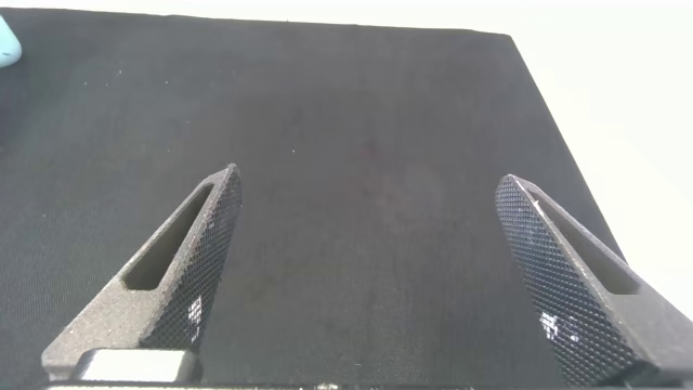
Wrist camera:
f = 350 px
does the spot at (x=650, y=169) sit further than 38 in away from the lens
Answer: no
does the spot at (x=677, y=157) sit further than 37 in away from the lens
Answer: no
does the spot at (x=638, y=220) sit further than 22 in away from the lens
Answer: no
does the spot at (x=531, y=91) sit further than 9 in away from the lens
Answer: yes
